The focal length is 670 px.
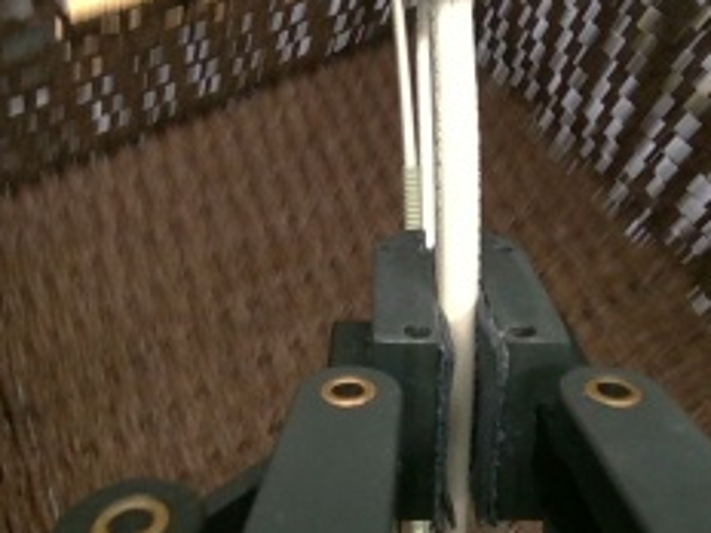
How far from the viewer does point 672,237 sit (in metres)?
0.258

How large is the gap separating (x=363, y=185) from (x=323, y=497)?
0.811 ft

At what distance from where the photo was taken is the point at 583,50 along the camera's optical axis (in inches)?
9.96

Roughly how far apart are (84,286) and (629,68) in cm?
23.0

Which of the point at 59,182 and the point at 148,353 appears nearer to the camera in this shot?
the point at 148,353

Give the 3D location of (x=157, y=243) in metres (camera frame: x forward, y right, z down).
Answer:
(0.288, -0.085, -0.010)

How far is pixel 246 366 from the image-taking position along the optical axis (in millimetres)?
258

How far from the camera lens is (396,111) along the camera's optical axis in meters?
0.318

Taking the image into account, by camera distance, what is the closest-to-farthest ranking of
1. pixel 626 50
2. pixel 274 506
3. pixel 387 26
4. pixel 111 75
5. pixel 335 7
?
1. pixel 274 506
2. pixel 626 50
3. pixel 111 75
4. pixel 335 7
5. pixel 387 26

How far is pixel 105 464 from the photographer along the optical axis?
0.242 meters

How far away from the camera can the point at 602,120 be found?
26.5 centimetres

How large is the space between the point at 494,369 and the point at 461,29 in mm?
43

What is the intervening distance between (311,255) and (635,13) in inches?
6.02

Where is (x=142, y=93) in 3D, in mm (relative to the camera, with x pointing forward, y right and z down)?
(299, -96, -78)

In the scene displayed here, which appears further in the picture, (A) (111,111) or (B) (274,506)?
(A) (111,111)

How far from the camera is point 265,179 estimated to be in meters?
0.302

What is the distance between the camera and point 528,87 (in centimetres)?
30.0

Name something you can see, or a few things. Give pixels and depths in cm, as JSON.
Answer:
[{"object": "woven brown basket", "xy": [154, 280], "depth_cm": 27.9}]
